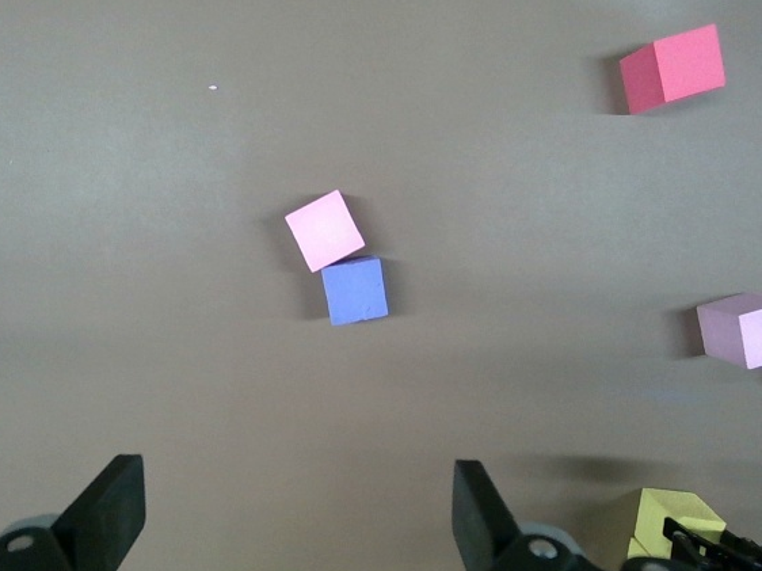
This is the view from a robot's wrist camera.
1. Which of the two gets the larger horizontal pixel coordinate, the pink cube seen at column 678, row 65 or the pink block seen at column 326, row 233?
the pink cube
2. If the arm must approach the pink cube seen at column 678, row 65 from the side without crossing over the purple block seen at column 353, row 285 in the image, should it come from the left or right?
right
